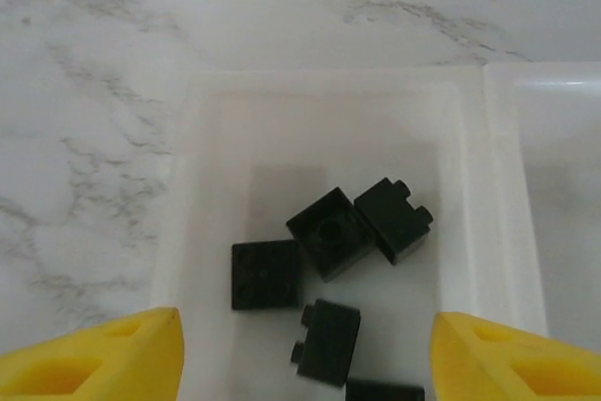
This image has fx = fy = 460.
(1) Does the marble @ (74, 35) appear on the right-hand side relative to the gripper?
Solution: Nope.
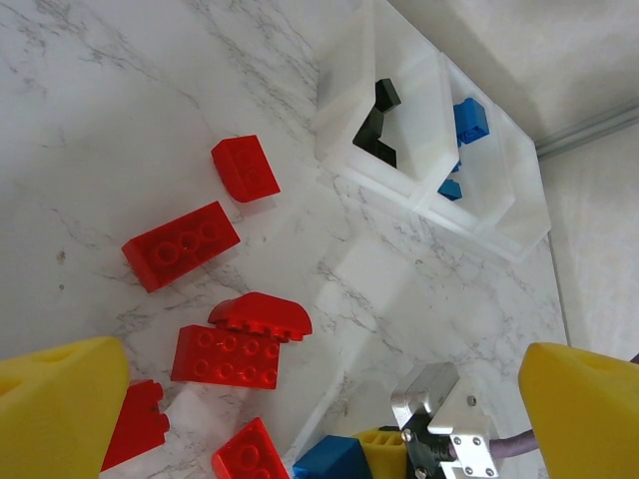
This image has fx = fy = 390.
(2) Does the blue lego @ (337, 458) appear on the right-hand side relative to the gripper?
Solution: Yep.
